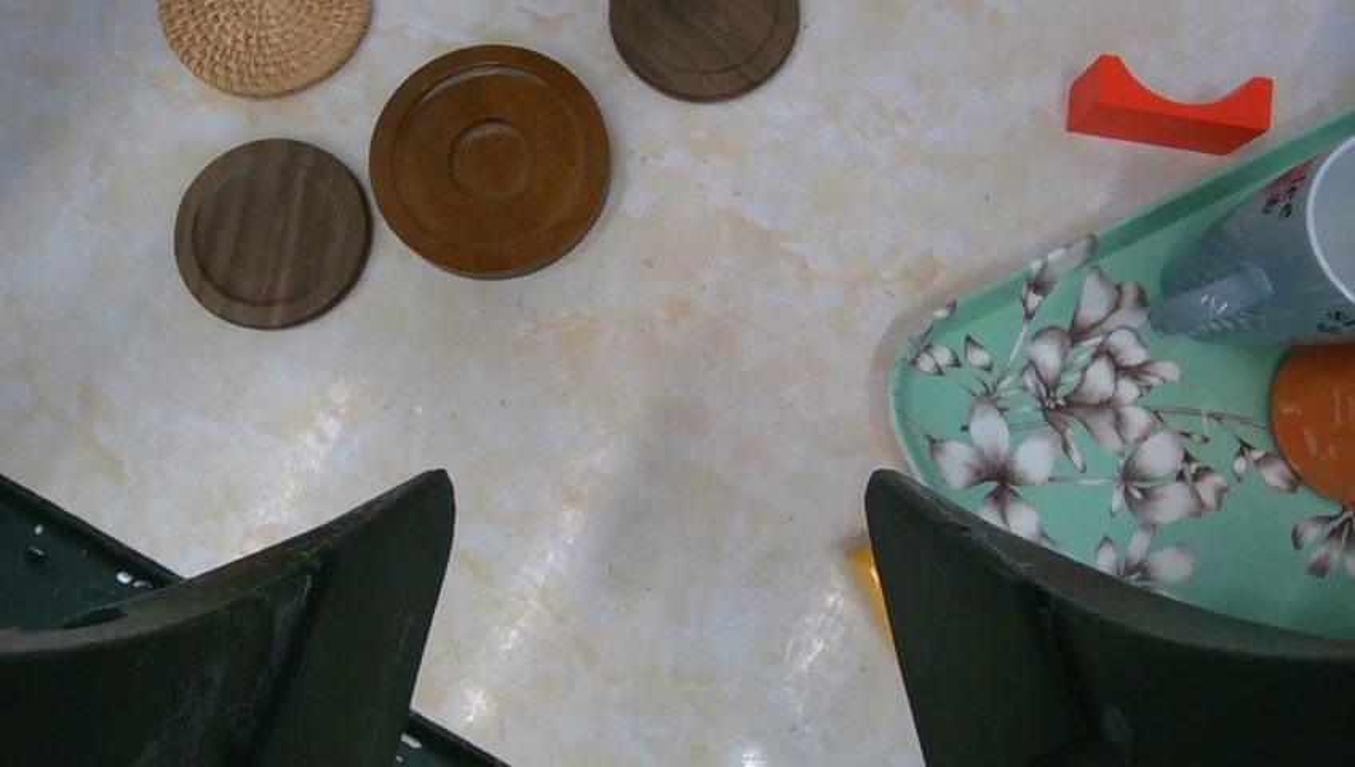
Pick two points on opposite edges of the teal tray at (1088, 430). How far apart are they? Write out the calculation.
Real size ≈ 17.3 cm
Edge pixels: (892, 373), (1272, 373)
Size in the image = 1272 − 892 = 380 px
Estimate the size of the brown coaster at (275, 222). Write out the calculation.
Real size ≈ 8.9 cm
Edge pixels: (178, 265), (364, 203)
Size in the image = √((364 − 178)² + (265 − 203)²) = 196 px
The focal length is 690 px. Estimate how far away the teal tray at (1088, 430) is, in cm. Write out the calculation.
Distance from the camera = focal length × real size ÷ size in the image = 690 × 17.3 ÷ 380 = 31.4 cm
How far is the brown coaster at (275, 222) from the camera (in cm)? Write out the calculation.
Distance from the camera = focal length × real size ÷ size in the image = 690 × 8.9 ÷ 196 = 31.3 cm
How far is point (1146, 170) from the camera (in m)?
0.322
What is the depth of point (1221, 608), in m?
0.294
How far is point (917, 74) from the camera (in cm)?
32.7
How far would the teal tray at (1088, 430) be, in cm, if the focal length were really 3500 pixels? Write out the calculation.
Distance from the camera = focal length × real size ÷ size in the image = 3500 × 17.3 ÷ 380 = 159.3 cm
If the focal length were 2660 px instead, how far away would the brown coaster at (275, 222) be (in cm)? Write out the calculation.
Distance from the camera = focal length × real size ÷ size in the image = 2660 × 8.9 ÷ 196 = 120.8 cm
